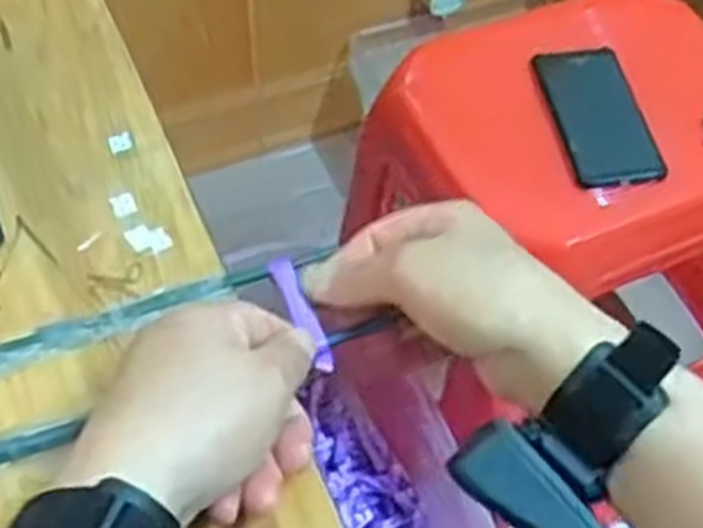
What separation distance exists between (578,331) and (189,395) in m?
0.155

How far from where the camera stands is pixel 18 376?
1.555ft

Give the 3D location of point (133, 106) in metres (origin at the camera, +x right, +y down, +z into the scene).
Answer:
(-0.116, -0.084, 0.582)

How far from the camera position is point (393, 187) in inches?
39.37

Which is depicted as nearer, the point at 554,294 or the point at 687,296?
the point at 554,294

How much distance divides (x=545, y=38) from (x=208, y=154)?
0.655 metres

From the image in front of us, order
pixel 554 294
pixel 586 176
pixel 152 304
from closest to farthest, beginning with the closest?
pixel 554 294, pixel 152 304, pixel 586 176

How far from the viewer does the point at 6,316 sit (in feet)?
1.638

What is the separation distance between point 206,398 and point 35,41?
0.304 m

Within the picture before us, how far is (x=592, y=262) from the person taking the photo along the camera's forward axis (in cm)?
87.7

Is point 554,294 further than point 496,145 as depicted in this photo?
No

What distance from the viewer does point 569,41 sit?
37.39 inches

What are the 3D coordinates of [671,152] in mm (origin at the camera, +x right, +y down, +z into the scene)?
(274, -95, 911)

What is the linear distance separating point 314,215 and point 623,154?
2.480 ft

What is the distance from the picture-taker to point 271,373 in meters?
0.415

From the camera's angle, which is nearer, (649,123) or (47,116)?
(47,116)

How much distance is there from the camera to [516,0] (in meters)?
1.512

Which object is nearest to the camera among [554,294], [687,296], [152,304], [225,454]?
[225,454]

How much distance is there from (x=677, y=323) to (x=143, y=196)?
957mm

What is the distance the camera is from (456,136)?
0.912m

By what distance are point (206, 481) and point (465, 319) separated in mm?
124

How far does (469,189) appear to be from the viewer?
2.915ft

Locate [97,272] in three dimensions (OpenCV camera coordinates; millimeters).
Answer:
(-118, 4, 514)
